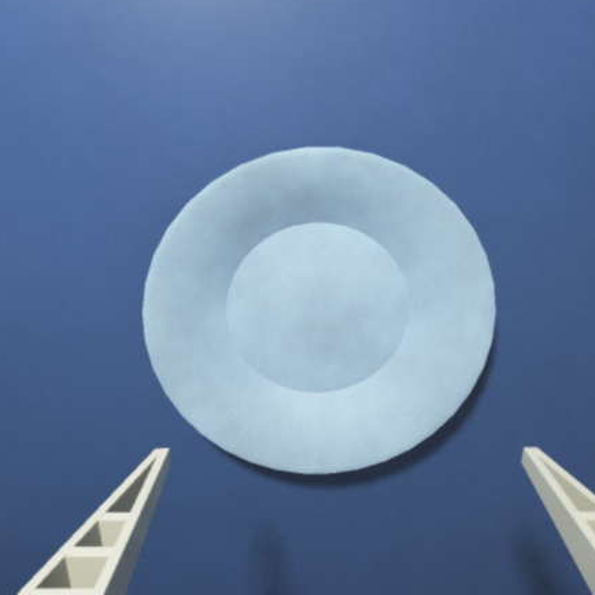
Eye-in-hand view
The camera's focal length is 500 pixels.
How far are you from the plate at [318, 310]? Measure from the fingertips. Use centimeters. about 8.7 centimeters
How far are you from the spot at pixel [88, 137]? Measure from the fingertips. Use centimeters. about 15.7 centimeters
